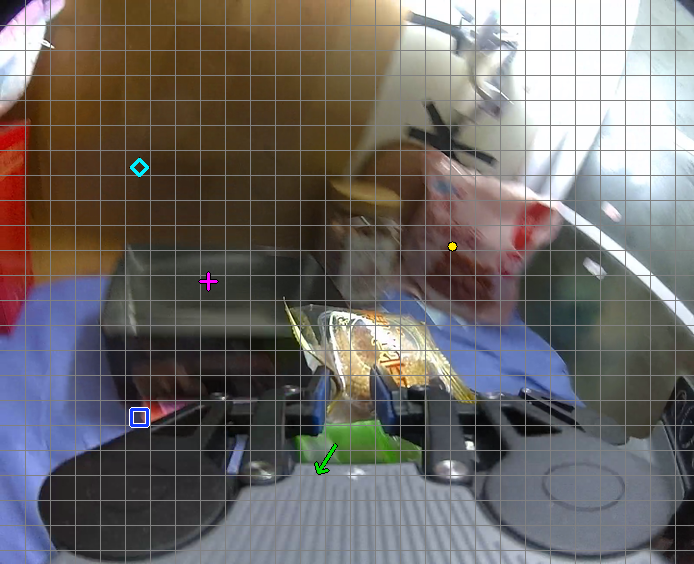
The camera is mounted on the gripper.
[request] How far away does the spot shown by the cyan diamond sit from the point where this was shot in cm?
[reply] Looks like 28.4cm.
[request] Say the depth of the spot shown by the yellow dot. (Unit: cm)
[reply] It's about 46.9cm away.
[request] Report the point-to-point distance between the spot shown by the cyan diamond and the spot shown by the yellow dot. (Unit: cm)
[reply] Just about 43.8cm.
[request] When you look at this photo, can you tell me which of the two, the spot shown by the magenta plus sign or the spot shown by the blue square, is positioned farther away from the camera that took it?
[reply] It would be the spot shown by the magenta plus sign.
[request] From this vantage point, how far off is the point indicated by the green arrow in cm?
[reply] The point indicated by the green arrow sits about 6.2cm away.
